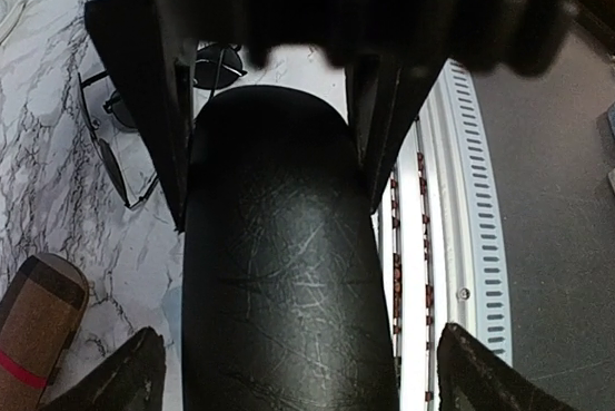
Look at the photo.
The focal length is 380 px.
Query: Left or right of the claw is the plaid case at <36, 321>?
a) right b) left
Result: b
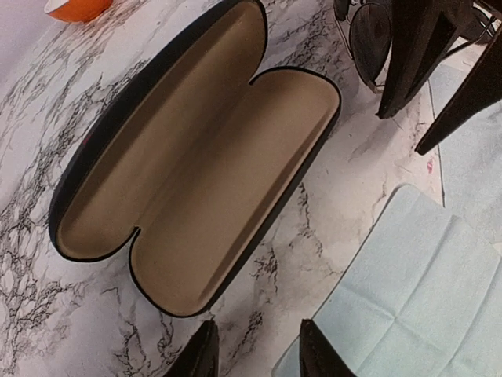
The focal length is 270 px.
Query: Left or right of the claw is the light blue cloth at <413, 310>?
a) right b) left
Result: a
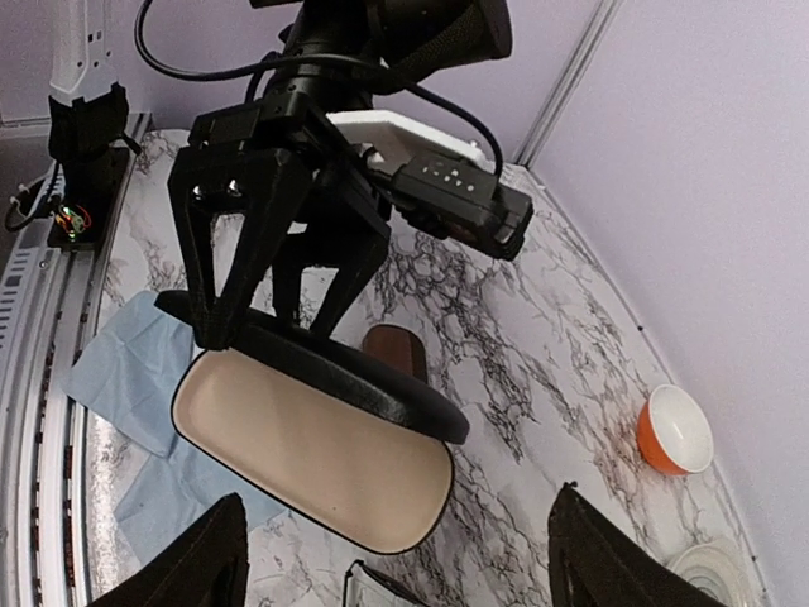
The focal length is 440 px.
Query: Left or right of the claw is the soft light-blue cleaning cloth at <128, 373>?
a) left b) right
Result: a
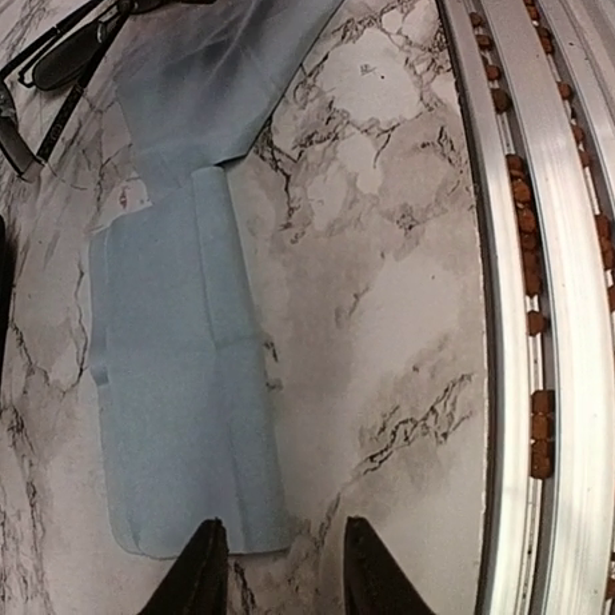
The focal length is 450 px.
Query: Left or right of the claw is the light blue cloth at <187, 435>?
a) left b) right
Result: a
